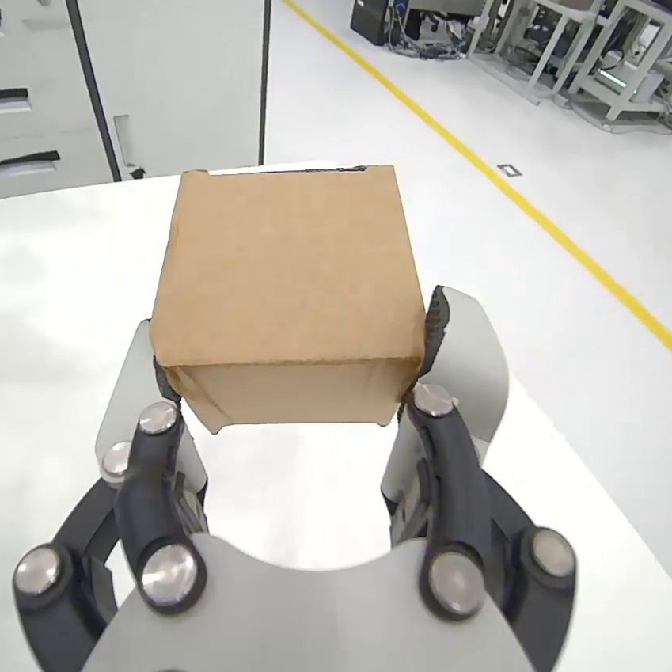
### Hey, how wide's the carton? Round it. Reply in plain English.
0.07 m, roughly.

